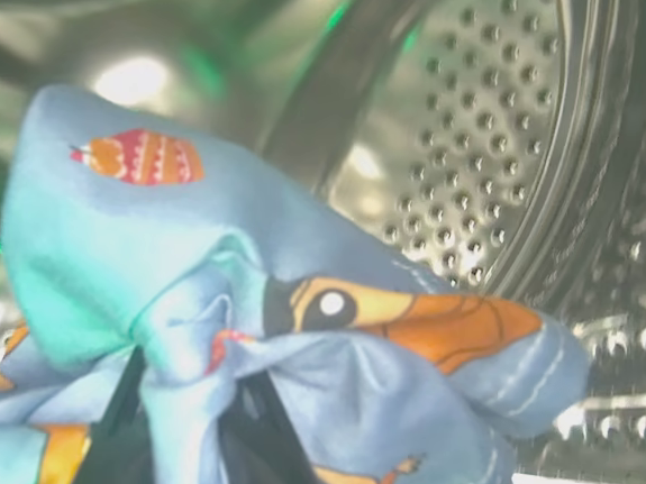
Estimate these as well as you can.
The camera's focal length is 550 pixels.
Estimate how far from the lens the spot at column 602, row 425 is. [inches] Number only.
12
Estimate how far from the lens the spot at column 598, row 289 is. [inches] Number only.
13
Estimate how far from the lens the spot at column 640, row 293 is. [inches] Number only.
12
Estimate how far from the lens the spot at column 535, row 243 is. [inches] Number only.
13
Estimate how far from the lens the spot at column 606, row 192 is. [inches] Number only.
13
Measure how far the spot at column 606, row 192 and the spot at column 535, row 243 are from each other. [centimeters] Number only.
4
